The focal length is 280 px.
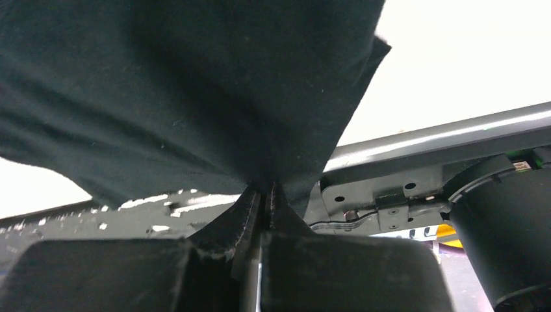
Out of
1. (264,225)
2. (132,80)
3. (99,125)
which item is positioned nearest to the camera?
(264,225)

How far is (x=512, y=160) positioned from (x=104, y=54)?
0.19 metres

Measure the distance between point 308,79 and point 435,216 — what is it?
14.0 cm

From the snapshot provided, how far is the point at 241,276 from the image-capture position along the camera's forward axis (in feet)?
0.21

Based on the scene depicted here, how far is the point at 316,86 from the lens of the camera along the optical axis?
0.12 meters

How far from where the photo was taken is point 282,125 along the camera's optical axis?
0.13 metres

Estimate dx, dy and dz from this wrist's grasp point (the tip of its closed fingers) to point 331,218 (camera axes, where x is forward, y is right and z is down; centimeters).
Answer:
(4.0, 4.6, 2.6)

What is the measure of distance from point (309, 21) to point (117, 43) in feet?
0.24

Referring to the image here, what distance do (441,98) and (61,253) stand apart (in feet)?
0.47

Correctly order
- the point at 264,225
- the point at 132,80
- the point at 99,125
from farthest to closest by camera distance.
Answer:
the point at 99,125 > the point at 132,80 > the point at 264,225

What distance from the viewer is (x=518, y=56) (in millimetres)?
111

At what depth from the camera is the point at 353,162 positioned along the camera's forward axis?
0.16 m

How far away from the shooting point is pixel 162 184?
0.17 m

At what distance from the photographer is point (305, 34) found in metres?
0.10

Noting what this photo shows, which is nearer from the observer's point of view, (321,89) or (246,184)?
(321,89)

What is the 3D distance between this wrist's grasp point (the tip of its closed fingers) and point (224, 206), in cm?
4.9

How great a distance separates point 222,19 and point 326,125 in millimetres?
65

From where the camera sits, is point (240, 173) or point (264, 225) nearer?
point (264, 225)

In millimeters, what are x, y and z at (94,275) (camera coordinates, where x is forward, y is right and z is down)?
(32, -20, 14)

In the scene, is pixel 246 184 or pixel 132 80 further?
pixel 246 184

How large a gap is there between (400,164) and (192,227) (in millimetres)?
150

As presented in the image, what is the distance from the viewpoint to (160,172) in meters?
0.16

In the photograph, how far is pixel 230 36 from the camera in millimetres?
104

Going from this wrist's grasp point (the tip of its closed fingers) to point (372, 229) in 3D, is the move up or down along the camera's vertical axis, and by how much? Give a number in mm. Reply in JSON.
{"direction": "down", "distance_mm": 37}

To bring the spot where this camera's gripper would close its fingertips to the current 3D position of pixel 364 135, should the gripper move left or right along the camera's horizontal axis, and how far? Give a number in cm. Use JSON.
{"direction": "right", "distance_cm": 5.4}

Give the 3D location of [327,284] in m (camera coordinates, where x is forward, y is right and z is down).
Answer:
(0.031, 0.006, 0.014)

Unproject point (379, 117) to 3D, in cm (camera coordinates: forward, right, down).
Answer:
(13.5, 5.2, -1.8)
